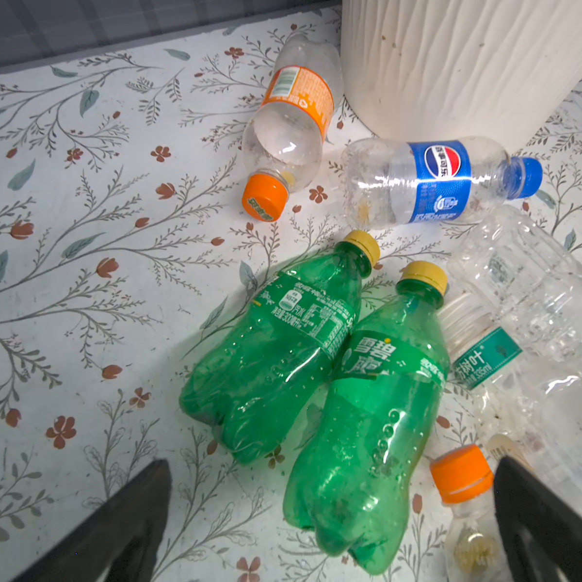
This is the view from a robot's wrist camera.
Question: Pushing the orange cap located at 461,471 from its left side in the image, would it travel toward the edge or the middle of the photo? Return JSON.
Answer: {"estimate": "the edge"}

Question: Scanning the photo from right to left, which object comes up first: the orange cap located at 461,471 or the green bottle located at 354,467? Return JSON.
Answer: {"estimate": "the orange cap"}

